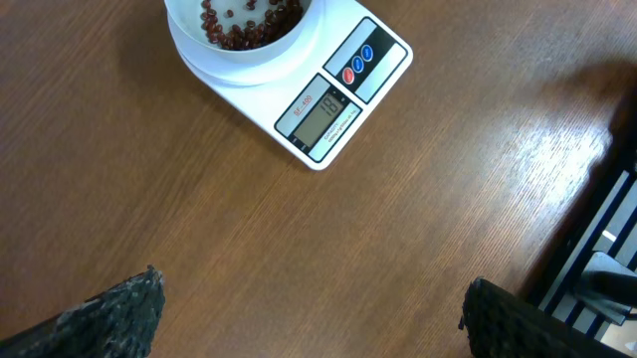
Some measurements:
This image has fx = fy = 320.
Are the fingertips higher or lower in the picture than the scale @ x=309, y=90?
The fingertips are lower in the picture.
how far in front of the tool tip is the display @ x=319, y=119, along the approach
The approach-axis offset between the TCP and the display @ x=319, y=119 is 22.6 cm.
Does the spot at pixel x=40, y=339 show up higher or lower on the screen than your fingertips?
The spot at pixel x=40, y=339 is lower in the image.
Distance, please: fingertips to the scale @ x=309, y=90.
The gap between the jaw tips and the scale @ x=309, y=90 is about 23.8 cm.
